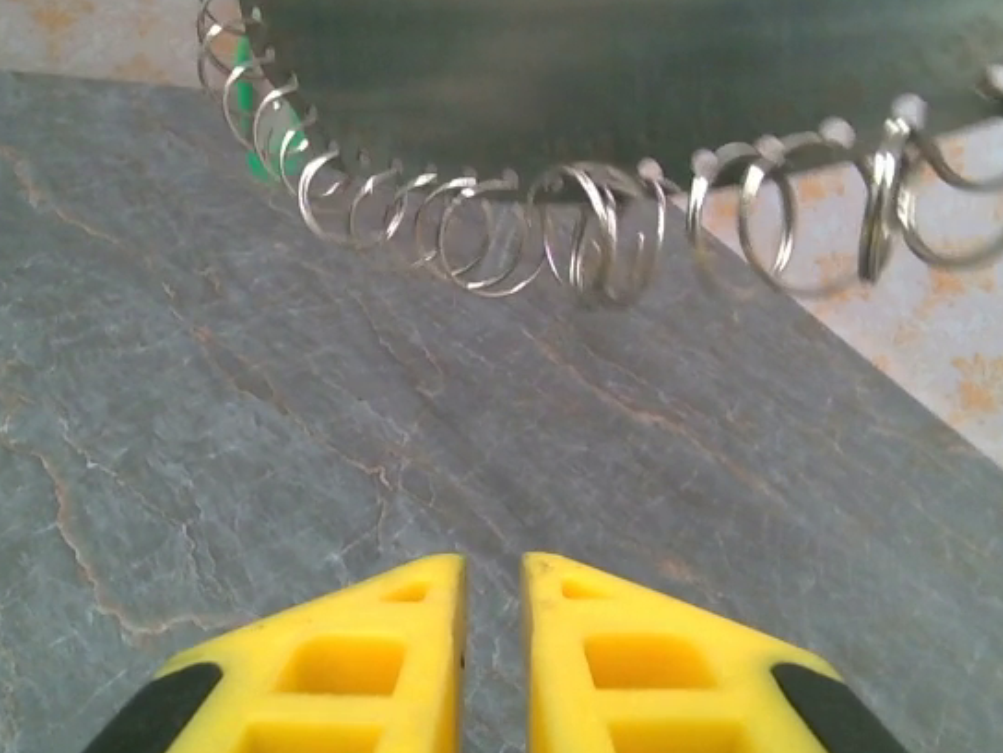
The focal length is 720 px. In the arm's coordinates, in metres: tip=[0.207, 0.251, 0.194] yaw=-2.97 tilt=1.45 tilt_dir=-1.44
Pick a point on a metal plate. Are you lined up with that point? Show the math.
Metal plate: at (662, 19)
Going straight down, the gripper lands: below the image
Gap right in the image ~ 0.008 m
Gap up in the image ~ 0.062 m
Image right, in the arm's axes = (cos(yaw), sin(yaw)) = (cos(-2.97), sin(-2.97)) = (-0.985, -0.171)
Image up, in the arm's axes = (-sin(yaw), cos(yaw)) = (0.171, -0.985)
Move = gap right * image right + gap up * image up = 0.008 * (-0.985, -0.171) + 0.062 * (0.171, -0.985) = (0.003, -0.062) m
Target = tip + move = (0.207, 0.251) + (0.003, -0.062) = (0.210, 0.189) m
Distance to move = sqrt(0.003**2 + (-0.062)**2) = 0.062 m
Lined up (within 0.02 m)? 0.062 >= 0.02, so no
